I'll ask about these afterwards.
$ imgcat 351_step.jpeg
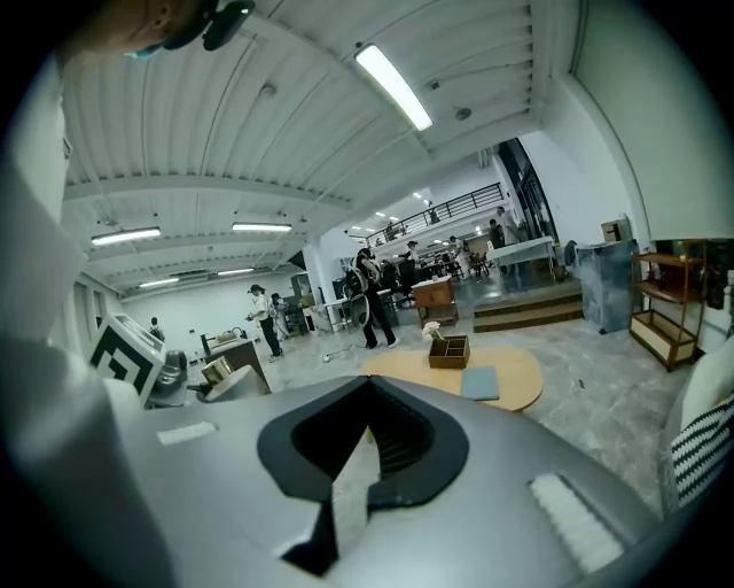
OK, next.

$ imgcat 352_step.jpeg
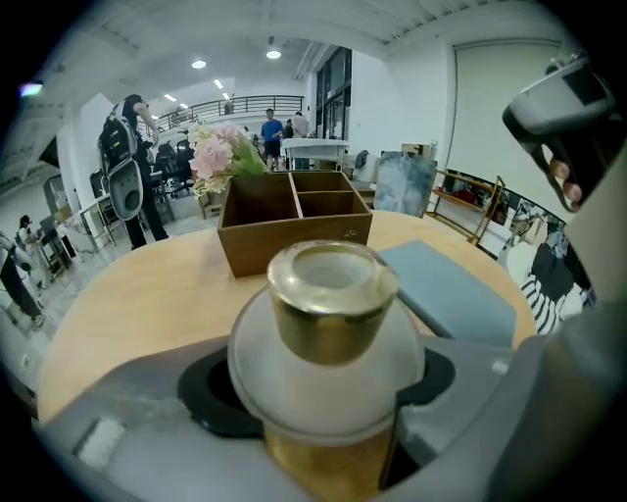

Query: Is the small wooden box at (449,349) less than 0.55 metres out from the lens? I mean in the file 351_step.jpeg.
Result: No.
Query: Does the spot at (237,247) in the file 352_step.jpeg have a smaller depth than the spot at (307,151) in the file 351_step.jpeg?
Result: Yes.
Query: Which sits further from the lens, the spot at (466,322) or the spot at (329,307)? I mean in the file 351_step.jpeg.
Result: The spot at (329,307).
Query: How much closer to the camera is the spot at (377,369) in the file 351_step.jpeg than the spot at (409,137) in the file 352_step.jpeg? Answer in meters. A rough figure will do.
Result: 0.5 metres.
